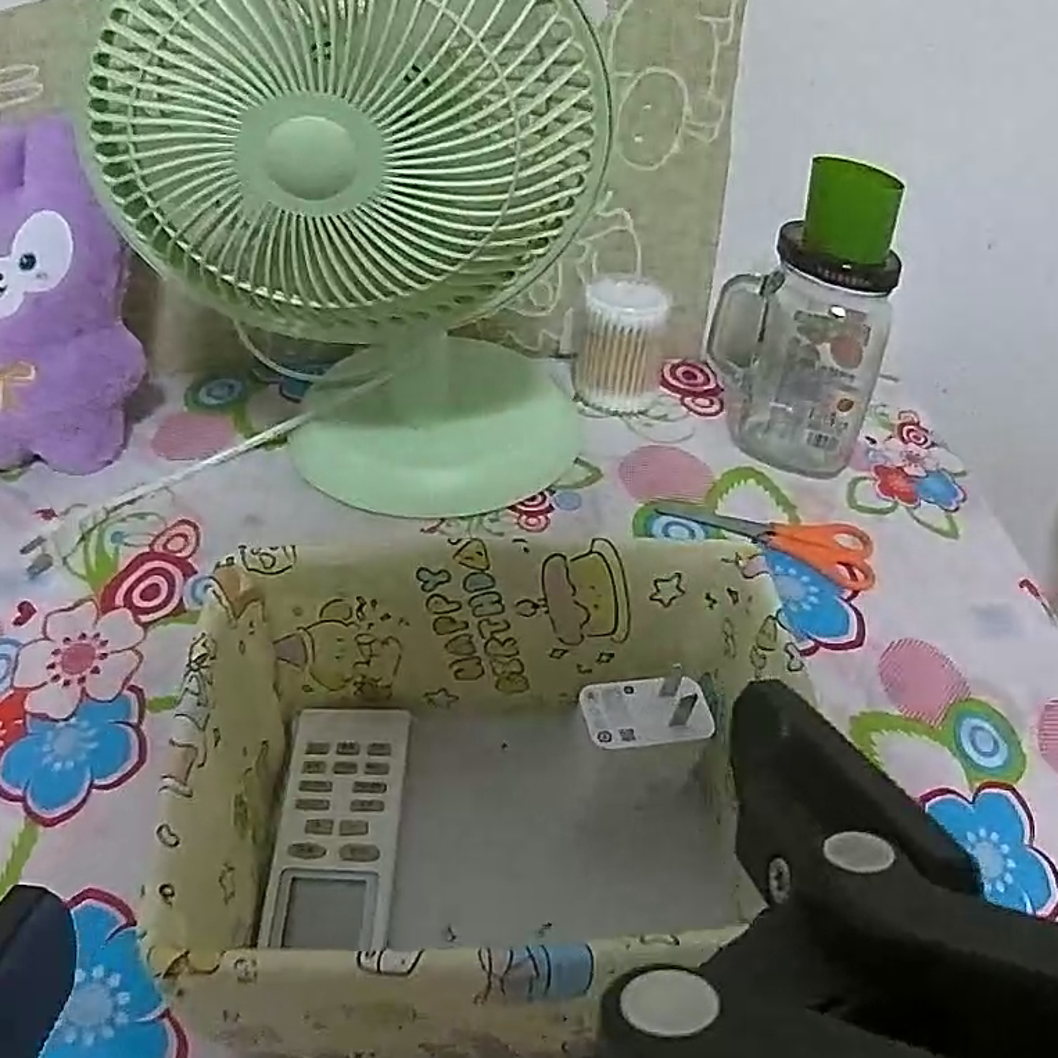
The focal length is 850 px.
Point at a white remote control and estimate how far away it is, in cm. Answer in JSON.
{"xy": [326, 897], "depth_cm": 29.2}
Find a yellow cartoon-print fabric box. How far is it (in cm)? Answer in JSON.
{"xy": [427, 621], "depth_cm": 31.9}
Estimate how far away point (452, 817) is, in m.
0.332
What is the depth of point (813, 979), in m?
0.063
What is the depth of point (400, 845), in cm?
32.4
